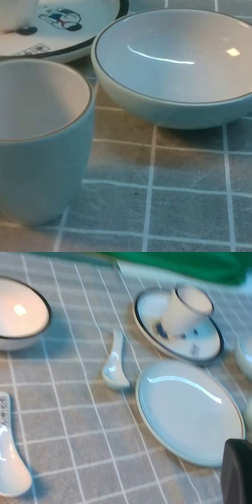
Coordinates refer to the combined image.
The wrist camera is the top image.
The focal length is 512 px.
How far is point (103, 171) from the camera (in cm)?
31.8
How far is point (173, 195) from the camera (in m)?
0.304
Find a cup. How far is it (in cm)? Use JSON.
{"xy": [21, 140], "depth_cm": 22.9}
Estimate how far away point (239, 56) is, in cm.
38.0
